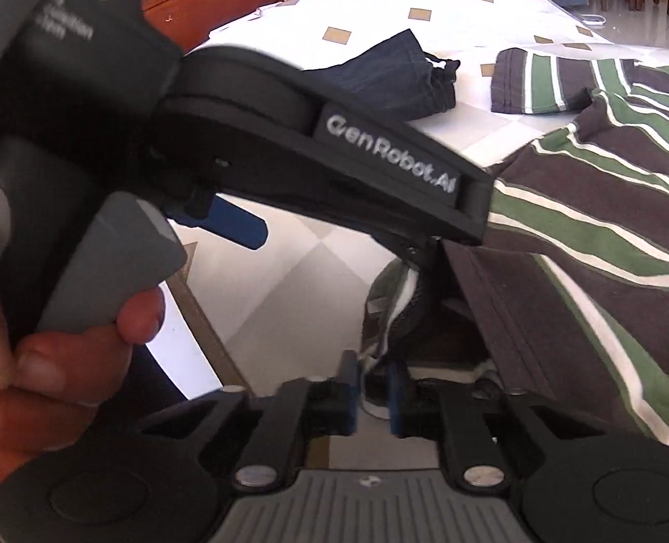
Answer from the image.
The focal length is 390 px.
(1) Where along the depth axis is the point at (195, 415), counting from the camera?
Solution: 0.080 meters.
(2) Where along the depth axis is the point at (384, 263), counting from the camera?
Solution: 0.204 meters.
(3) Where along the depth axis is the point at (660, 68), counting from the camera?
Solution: 0.271 meters.
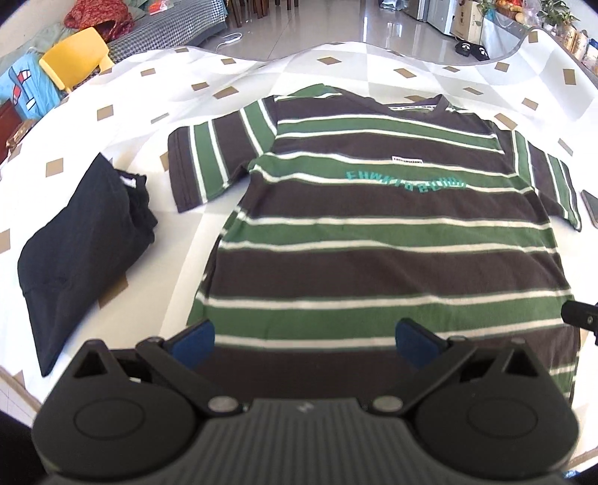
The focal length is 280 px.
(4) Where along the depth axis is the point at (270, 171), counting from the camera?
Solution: 0.281 meters.
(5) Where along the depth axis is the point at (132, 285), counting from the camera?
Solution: 0.240 meters.
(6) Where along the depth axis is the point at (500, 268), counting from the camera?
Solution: 0.224 meters.
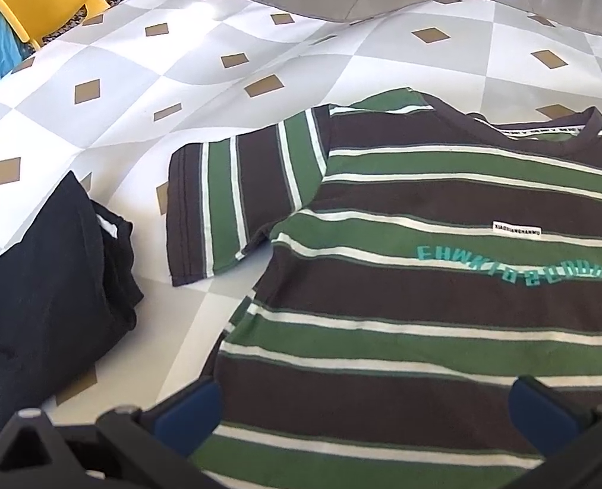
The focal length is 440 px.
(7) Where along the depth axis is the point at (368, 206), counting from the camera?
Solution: 0.341 meters.
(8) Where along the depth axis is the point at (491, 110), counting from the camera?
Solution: 0.416 meters.
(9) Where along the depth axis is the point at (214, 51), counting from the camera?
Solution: 0.736 meters.
